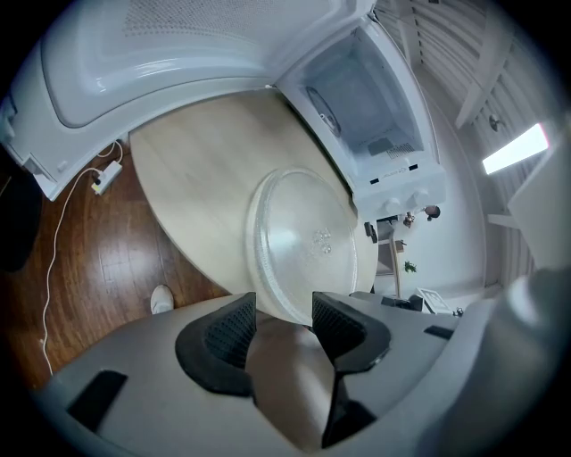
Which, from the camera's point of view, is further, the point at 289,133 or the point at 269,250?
the point at 289,133

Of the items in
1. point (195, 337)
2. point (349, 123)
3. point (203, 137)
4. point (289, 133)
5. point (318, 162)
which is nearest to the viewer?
point (195, 337)

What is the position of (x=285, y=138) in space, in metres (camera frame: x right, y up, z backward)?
(0.000, 0.157, -0.211)

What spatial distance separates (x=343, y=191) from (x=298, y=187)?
0.674 feet

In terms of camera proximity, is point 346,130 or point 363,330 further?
point 346,130

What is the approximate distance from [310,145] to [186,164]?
0.258m

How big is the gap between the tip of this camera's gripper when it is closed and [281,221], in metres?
0.083

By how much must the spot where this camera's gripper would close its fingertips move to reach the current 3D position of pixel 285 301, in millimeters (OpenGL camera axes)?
(-8, -29, -32)

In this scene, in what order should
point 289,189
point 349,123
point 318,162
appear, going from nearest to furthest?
point 289,189, point 318,162, point 349,123

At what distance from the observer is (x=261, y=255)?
0.135 meters

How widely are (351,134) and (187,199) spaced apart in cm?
55.6

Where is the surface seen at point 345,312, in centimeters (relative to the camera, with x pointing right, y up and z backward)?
(3.3, -4.7, -6.4)

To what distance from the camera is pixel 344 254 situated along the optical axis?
273 mm

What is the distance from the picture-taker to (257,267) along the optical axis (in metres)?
0.129

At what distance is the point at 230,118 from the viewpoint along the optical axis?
0.137m

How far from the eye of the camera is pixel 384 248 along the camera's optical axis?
229.4 cm

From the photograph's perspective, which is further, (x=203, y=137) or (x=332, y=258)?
(x=332, y=258)

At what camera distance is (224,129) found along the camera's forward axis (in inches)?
5.06

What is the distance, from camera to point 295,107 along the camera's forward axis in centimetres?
23.2

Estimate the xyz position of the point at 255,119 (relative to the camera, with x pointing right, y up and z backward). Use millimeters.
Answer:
(-45, 164, -168)

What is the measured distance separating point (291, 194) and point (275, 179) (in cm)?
3.1

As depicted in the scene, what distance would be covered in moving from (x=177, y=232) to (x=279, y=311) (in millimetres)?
126

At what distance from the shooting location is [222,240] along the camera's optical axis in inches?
4.36

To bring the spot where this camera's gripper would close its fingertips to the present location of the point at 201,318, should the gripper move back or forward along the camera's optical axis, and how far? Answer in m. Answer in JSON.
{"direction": "back", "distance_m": 0.053}

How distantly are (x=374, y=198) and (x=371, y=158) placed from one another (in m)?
0.121

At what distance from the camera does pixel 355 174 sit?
1.025 ft

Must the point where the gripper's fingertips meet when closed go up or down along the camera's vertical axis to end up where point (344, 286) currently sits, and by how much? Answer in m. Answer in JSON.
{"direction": "down", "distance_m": 0.064}
